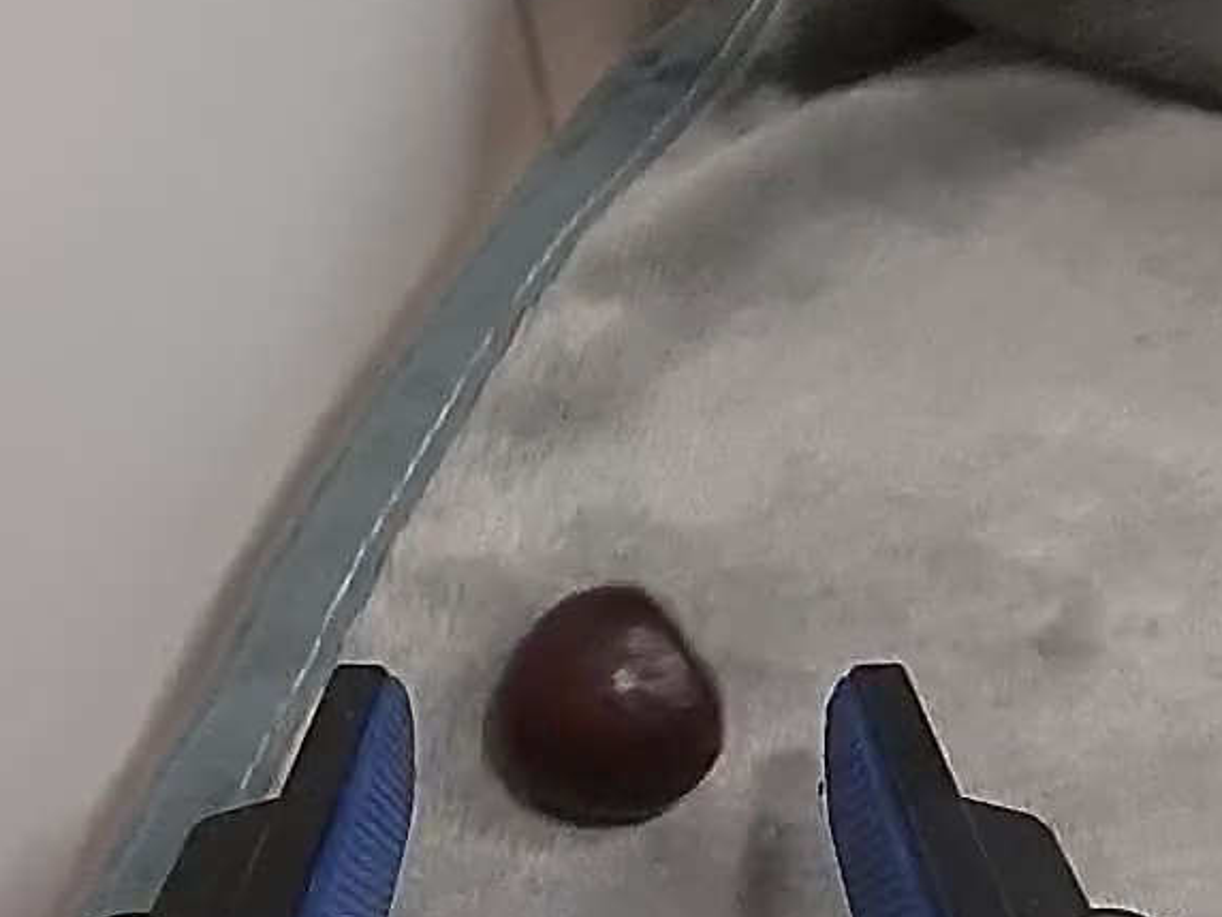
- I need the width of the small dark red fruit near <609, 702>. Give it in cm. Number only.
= 2.4
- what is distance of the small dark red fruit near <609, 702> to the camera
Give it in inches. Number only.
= 4.8
